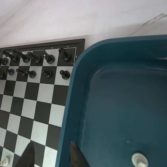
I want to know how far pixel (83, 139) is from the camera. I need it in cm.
The depth is 21.5 cm.

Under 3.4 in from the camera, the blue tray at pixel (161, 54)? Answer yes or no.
no

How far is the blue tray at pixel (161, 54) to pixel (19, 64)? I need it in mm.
They're about 264 mm apart.

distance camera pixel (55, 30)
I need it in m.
I'd estimate 0.279 m.

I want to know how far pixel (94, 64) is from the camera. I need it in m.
I'd estimate 0.214 m.

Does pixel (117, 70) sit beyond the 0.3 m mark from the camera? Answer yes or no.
no

